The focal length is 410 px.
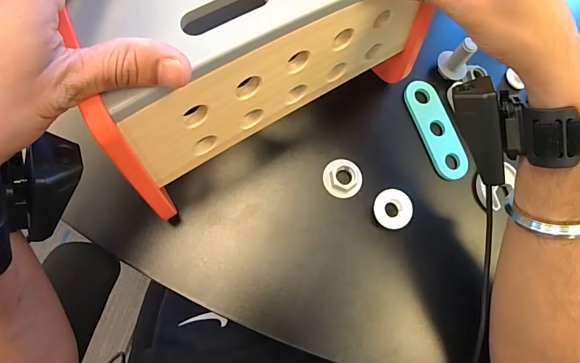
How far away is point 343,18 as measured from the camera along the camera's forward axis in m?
0.23

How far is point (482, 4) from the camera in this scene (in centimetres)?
18.4

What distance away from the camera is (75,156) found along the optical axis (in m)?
0.19

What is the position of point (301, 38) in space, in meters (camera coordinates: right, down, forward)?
(0.006, -0.082, 0.222)

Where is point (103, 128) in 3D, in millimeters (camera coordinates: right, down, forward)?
(-89, -23, 178)

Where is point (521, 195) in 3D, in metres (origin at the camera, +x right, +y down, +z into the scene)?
(0.153, 0.014, 0.239)

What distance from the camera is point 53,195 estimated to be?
193 millimetres

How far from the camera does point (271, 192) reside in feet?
1.11

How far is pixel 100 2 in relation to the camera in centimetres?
19.1

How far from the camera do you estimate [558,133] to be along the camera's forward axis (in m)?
0.19

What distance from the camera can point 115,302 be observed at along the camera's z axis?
96.5 cm

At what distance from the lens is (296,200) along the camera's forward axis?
1.103 ft
